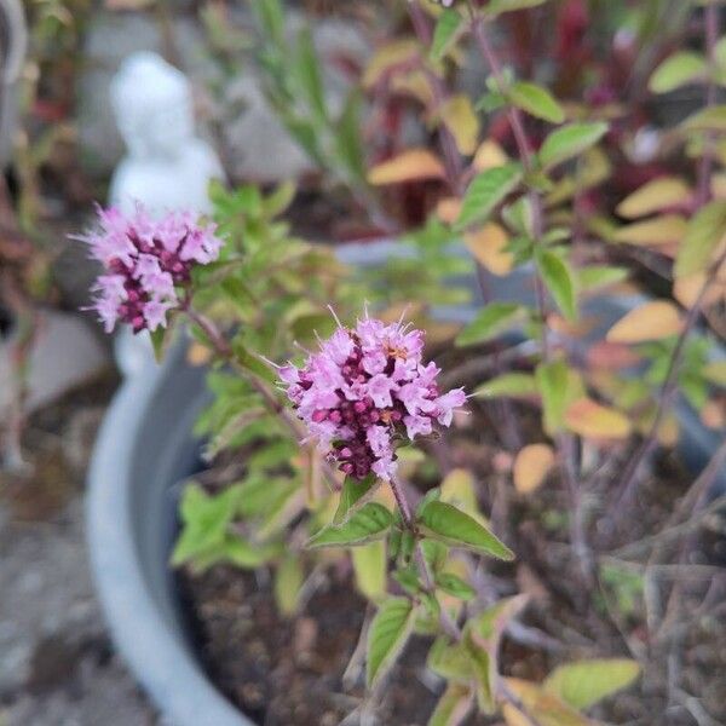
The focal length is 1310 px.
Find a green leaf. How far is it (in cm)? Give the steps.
Position in the image: (460, 530)
Opposite edges: (421, 512), (513, 557)
Apparent size = sqrt((513 - 421)**2 + (557 - 512)**2) = 102 px
Actual size ~ 1.7 cm
Distance from the camera = focal length * actual size / apparent size = 1310 * 1.7 / 102 = 21.8 cm
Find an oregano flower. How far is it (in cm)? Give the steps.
Position in the image: (368, 395)
Opposite edges: (293, 404), (462, 390)
Apparent size = sqrt((462 - 293)**2 + (404 - 390)**2) = 170 px
Actual size ~ 2.6 cm
Distance from the camera = focal length * actual size / apparent size = 1310 * 2.6 / 170 = 20.0 cm
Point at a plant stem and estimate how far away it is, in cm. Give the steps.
Position in the image: (253, 382)
Opposite edges: (185, 303), (338, 489)
Apparent size = sqrt((338 - 185)**2 + (489 - 303)**2) = 241 px
Actual size ~ 4.6 cm
Distance from the camera = focal length * actual size / apparent size = 1310 * 4.6 / 241 = 25.0 cm
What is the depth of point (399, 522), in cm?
22.3
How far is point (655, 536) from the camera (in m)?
0.34
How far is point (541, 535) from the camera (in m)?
0.35
